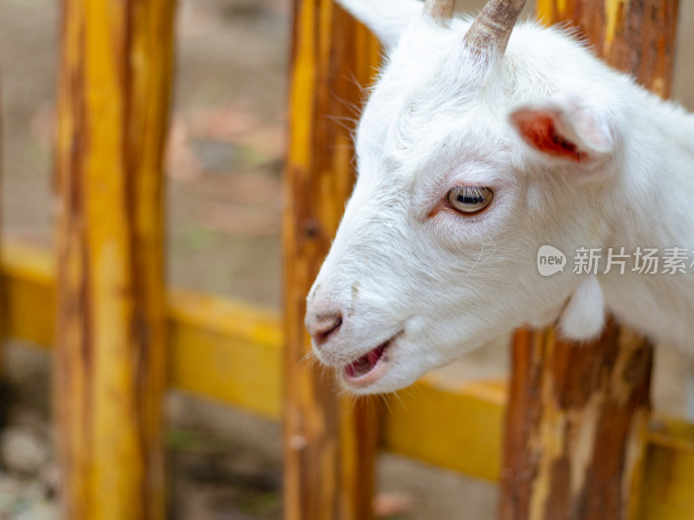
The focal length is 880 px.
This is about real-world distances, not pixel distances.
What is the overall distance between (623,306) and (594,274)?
145 millimetres

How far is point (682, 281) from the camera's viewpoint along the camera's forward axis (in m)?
1.72

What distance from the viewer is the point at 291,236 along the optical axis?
2.38 metres

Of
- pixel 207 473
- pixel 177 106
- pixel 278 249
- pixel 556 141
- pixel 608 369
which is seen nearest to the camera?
pixel 556 141

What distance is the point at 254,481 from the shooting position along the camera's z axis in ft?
11.4

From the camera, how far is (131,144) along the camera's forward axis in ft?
8.48

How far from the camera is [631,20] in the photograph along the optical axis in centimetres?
178

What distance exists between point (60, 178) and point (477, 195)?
65.7 inches

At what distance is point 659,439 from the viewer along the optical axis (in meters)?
2.10

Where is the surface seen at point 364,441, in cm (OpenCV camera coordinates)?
(5, 53, 259)

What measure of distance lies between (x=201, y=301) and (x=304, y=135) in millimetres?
1020

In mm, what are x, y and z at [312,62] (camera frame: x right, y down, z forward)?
(-85, -491, 2193)

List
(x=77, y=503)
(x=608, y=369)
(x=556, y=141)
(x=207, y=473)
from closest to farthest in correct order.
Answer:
(x=556, y=141), (x=608, y=369), (x=77, y=503), (x=207, y=473)

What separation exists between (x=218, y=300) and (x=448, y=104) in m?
1.73

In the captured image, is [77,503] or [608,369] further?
[77,503]

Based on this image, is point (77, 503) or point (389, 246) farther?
point (77, 503)

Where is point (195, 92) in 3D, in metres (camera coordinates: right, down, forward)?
(-1.04, -1.15, 6.06)

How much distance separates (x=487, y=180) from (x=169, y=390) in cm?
254

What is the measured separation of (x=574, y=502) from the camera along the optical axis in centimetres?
200

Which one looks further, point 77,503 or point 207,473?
point 207,473

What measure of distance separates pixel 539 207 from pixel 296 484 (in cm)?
138

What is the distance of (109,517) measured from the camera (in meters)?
2.90

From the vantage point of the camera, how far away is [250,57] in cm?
636
